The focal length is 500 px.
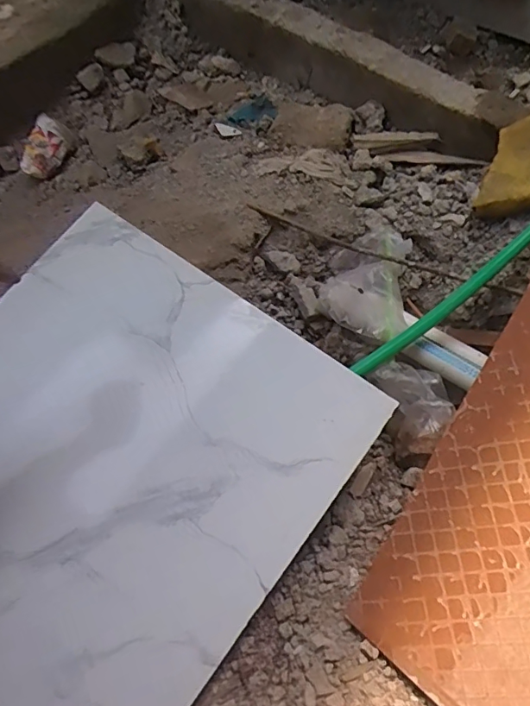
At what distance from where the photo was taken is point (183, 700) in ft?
1.580

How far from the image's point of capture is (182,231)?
716 mm

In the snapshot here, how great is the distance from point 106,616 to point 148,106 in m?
0.792

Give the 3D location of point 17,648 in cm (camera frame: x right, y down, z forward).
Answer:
(-25.2, 30.1, 50.5)

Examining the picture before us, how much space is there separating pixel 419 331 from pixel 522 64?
1.972ft

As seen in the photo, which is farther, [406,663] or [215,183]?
[215,183]

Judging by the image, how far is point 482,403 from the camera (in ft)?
1.893

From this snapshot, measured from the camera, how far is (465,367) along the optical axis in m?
0.631

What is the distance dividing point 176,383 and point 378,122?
0.528 meters

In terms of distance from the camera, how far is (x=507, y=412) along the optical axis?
22.32 inches

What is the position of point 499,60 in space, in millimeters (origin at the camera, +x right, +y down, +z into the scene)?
(414, -517, 876)

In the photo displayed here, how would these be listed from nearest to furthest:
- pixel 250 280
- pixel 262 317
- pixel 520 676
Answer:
pixel 520 676
pixel 262 317
pixel 250 280

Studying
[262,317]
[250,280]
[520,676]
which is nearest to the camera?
[520,676]

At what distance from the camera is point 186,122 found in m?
0.849

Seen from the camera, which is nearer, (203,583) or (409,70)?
(203,583)

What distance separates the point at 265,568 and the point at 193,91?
0.776m

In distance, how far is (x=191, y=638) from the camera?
49.9 centimetres

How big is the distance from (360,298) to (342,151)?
269mm

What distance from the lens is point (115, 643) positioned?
49.9cm

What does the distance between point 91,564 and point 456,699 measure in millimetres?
386

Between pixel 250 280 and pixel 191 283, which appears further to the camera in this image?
pixel 250 280

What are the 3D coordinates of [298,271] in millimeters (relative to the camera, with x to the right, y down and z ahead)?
(51, -124, 756)

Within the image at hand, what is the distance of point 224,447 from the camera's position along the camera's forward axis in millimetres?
566
